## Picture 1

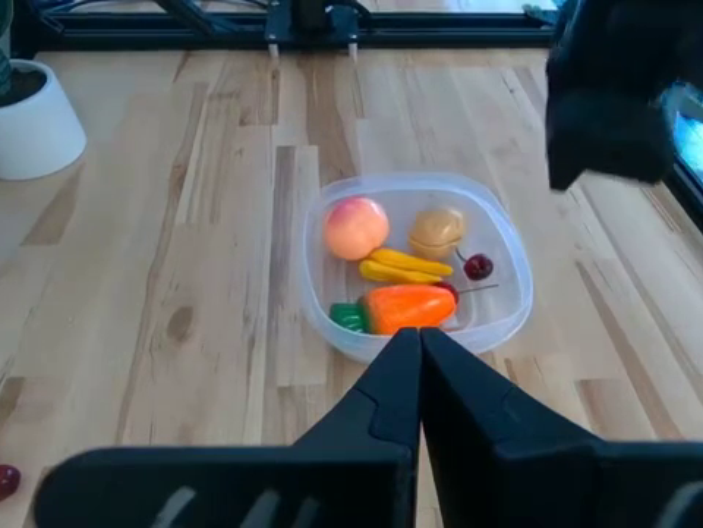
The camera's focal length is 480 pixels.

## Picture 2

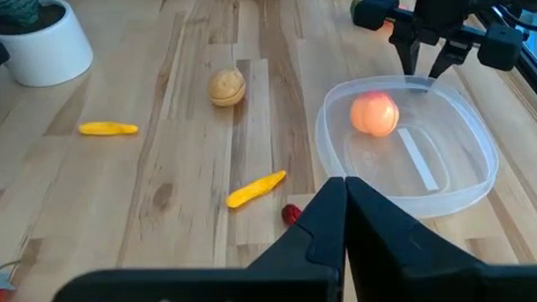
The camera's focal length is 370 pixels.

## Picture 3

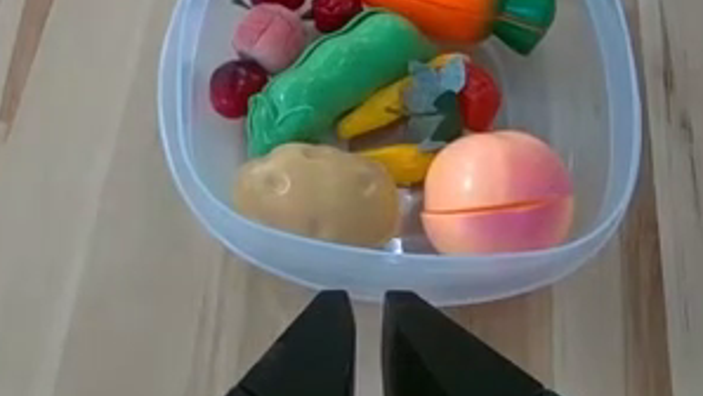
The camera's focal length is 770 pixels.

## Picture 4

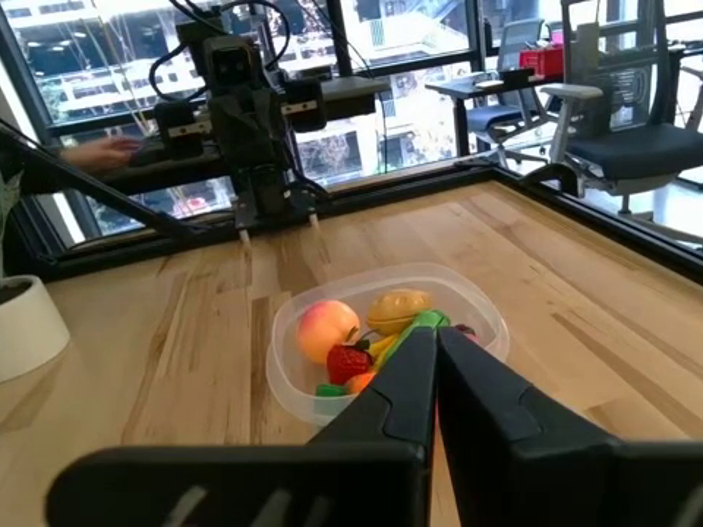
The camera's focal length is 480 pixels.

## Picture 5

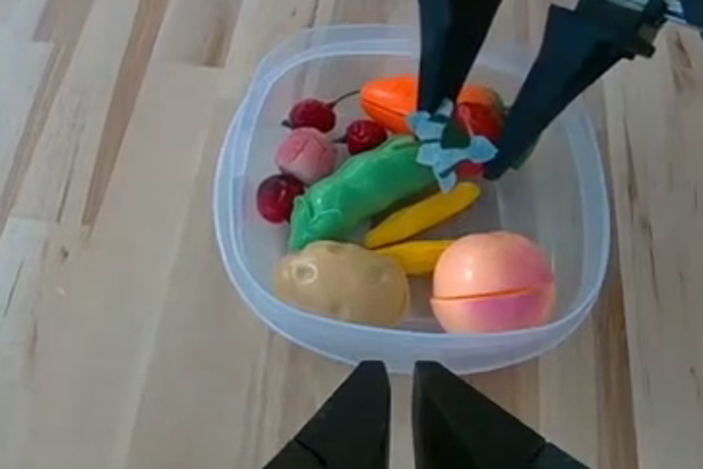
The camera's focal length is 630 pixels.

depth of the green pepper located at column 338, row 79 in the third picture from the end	11.5 inches
